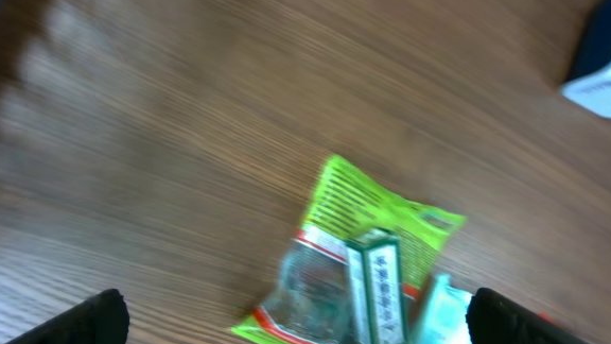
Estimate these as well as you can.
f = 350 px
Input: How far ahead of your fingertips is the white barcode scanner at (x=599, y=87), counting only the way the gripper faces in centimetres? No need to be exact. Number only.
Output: 26
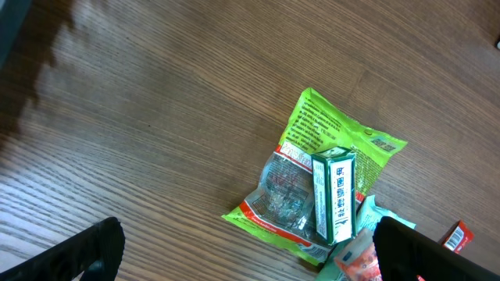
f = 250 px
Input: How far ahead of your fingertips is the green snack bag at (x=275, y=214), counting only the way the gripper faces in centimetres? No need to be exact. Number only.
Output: 12
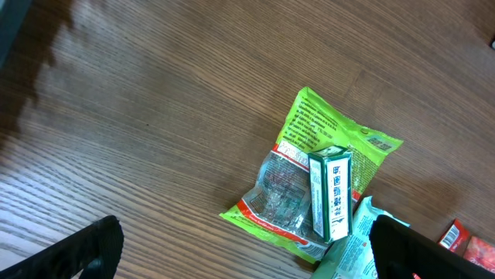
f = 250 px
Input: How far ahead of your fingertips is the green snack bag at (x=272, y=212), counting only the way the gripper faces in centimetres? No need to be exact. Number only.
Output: 13
